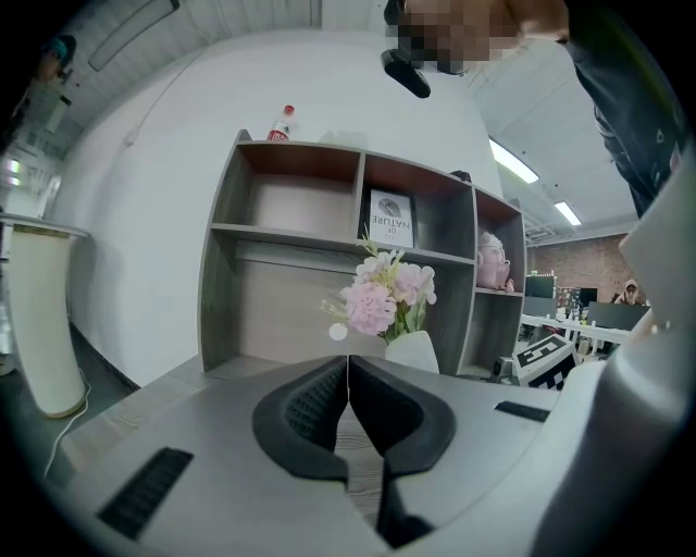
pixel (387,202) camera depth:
43.5 centimetres
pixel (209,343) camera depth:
29.1 centimetres
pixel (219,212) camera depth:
29.2 centimetres
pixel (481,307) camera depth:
50.2 centimetres
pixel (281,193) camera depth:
41.9 centimetres
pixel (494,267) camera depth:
36.3 centimetres
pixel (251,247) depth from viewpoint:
39.3 centimetres
